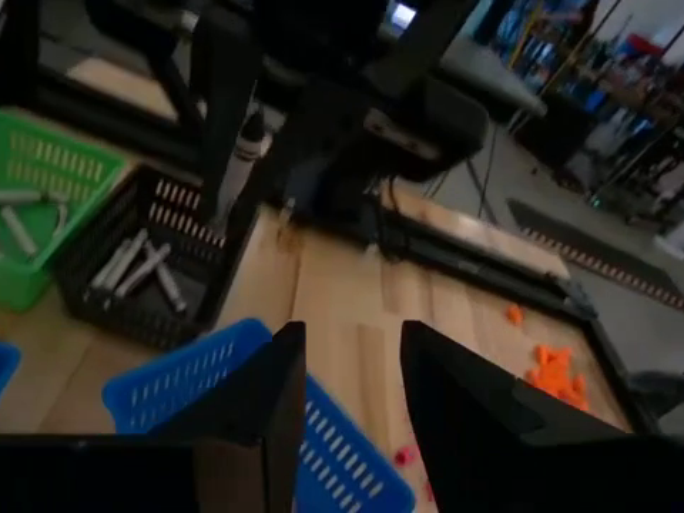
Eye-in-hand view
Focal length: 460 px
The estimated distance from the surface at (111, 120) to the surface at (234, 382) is 51 cm.
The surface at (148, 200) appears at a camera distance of 40 cm.
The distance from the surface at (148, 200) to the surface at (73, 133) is 15 cm.
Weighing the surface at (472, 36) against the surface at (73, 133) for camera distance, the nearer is the surface at (73, 133).
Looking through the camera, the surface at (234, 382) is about 7 cm away.
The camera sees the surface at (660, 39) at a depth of 426 cm.
